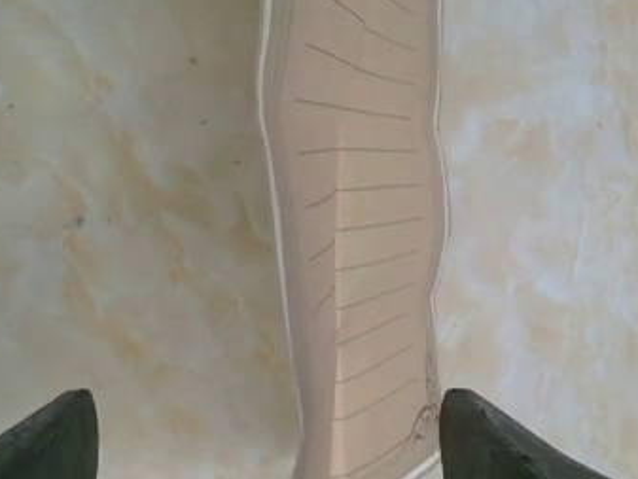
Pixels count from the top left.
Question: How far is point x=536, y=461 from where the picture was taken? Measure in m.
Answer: Its depth is about 0.109 m.

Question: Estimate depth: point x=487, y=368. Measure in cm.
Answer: Approximately 35.6 cm.

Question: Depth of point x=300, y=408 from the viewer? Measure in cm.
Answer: I'd say 30.0 cm.

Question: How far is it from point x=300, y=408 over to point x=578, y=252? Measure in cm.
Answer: Roughly 16.3 cm.

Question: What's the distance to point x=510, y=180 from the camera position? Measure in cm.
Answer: It's 35.4 cm away.

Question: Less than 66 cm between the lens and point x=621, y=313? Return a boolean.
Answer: True

